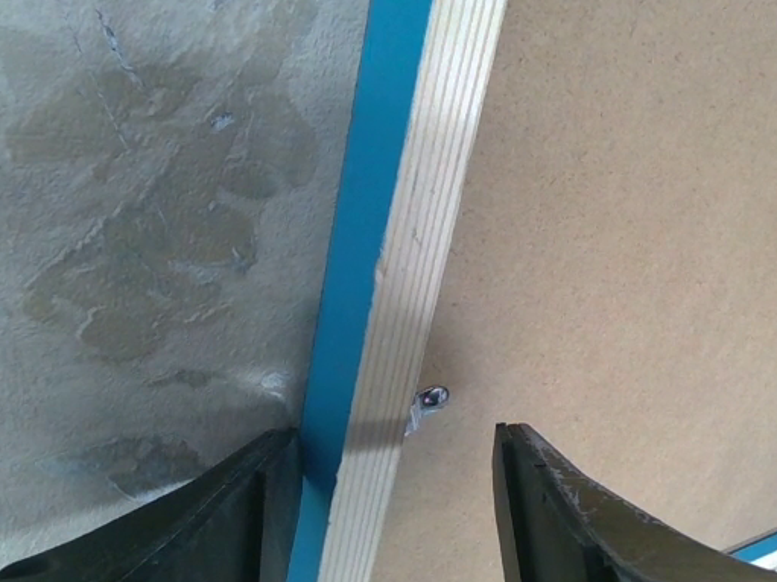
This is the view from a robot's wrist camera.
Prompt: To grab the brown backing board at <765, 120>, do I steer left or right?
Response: The answer is right.

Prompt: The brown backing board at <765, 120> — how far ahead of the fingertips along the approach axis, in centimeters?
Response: Close to 8.5 cm.

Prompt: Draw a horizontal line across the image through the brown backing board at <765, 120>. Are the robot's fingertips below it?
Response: Yes.

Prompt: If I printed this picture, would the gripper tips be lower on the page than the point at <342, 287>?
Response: Yes.

